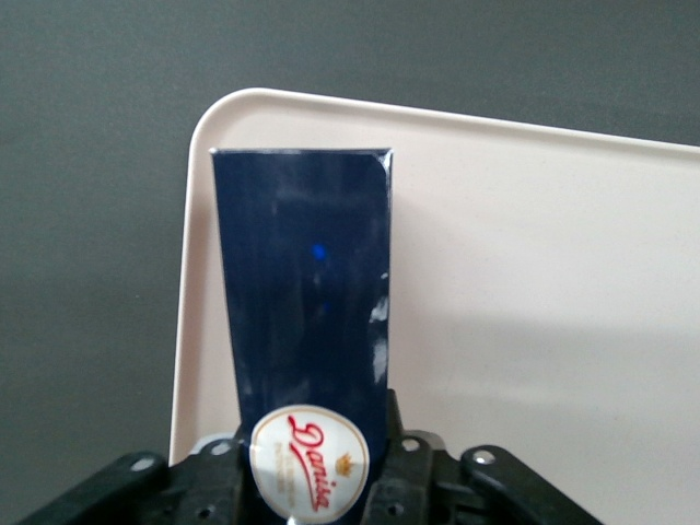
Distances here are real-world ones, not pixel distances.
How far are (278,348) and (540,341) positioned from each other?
0.18 m

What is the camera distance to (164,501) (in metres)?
0.10

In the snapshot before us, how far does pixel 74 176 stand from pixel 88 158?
0.038 feet

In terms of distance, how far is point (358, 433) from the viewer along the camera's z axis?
0.354 ft

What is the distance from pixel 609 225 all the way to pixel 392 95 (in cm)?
13.6

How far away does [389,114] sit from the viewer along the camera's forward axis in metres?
0.21

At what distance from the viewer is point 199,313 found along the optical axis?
8.69 inches

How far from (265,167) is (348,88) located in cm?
13.8

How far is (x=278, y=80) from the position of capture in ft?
0.69

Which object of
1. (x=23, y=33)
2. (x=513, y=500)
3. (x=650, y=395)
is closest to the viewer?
(x=513, y=500)

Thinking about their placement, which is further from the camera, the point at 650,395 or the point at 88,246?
the point at 650,395

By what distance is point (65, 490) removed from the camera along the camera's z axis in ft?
0.76

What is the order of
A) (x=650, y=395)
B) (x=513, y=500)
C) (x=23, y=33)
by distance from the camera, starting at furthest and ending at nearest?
(x=650, y=395) > (x=23, y=33) > (x=513, y=500)

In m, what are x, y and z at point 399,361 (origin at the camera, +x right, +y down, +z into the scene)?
(0.025, 0.051, 0.231)

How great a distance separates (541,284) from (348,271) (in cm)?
16.6

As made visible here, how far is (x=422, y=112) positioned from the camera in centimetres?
21.2

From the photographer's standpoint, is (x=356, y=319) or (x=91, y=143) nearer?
(x=356, y=319)

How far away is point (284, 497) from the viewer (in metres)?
0.11

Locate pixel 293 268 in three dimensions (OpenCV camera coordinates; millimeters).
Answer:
(-14, 0, 101)

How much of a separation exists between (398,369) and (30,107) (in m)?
0.23

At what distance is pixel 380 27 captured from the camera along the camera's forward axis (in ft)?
0.69

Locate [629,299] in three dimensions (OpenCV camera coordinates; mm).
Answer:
(153, 17, 233)

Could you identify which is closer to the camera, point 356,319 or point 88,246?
point 356,319
